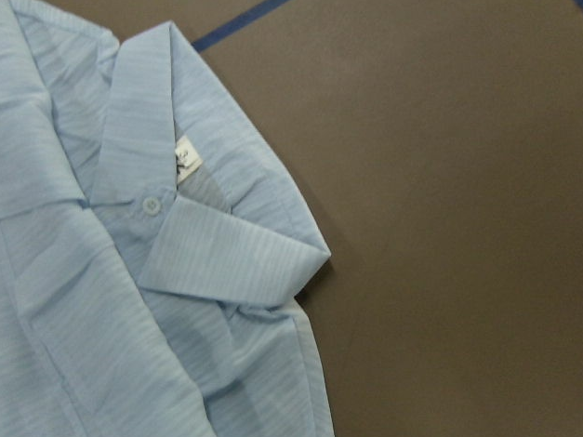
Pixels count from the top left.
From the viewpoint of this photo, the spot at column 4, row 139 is 30.7 centimeters away.
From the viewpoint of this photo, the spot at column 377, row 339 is 25.0 centimeters away.
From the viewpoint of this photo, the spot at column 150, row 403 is 25.9 centimeters away.
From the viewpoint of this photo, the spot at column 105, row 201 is 28.9 centimeters away.
